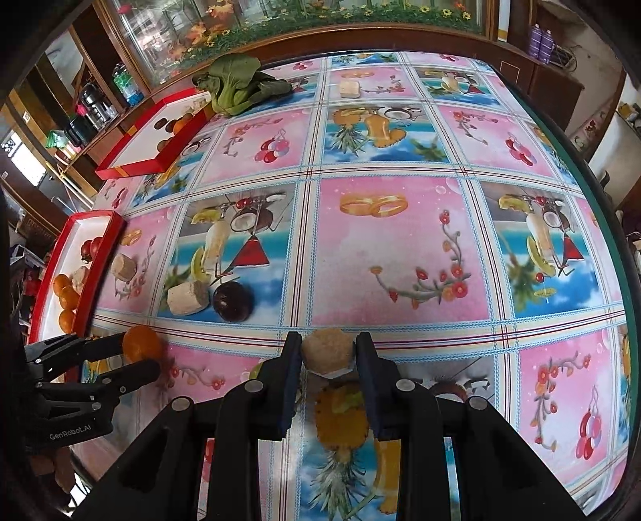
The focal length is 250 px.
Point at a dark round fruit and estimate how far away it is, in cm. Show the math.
Pixel: (232, 301)
Edges: (232, 281), (232, 322)
Span in pixels = 322 − 281 = 41 px
Real span ≈ 2.7 cm
Depth = focal length × real span ÷ span in pixels = 250 × 2.7 ÷ 41 = 16.5 cm
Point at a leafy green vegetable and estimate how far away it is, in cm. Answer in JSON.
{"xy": [236, 85], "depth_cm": 26.2}
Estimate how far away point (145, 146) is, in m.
0.331
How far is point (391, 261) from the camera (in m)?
0.168
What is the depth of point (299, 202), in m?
0.202
